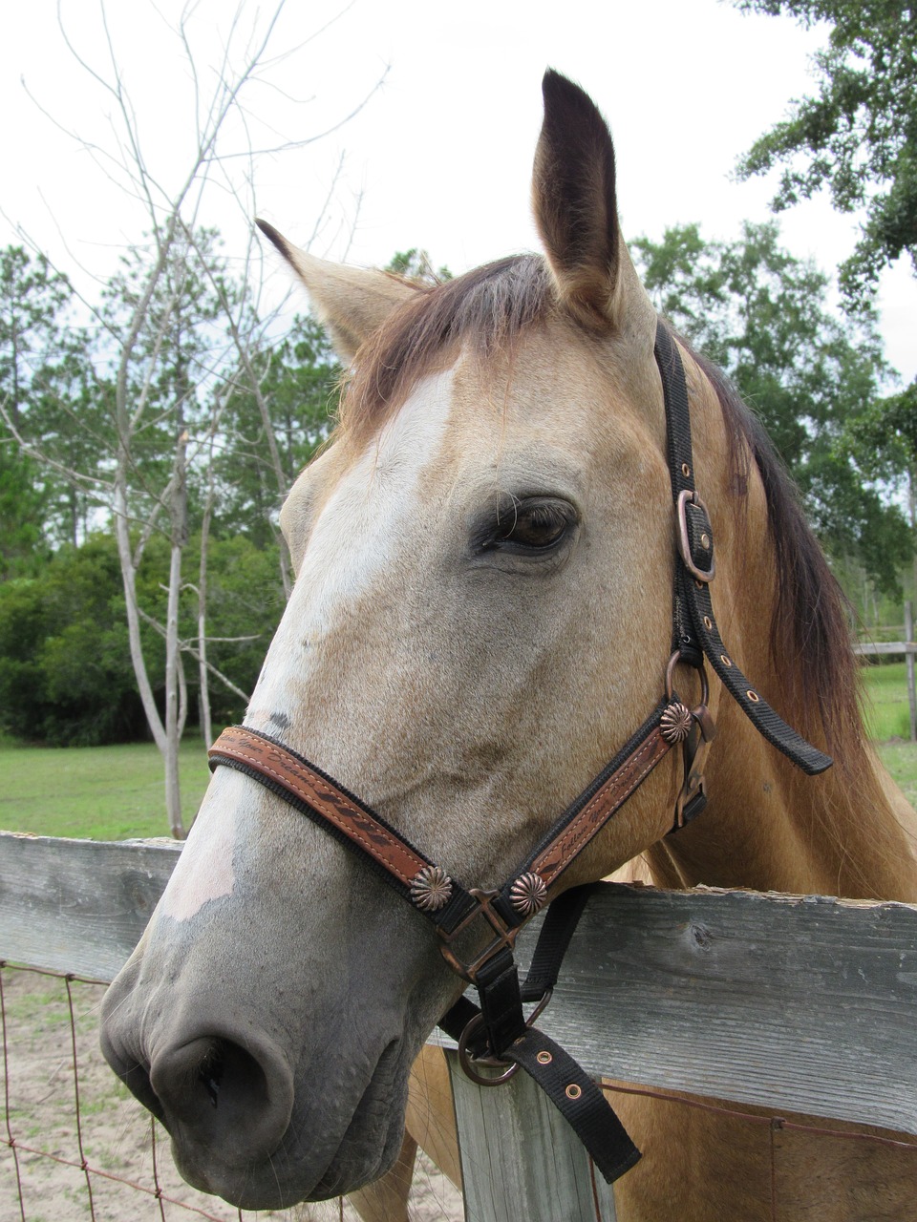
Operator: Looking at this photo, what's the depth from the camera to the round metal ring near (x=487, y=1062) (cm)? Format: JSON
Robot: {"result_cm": 66.2}
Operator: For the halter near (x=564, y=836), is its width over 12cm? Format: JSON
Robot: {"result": true}
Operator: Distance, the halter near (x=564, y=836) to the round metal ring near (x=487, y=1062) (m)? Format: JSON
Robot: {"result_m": 0.138}
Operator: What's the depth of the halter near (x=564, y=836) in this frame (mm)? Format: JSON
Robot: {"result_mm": 668}
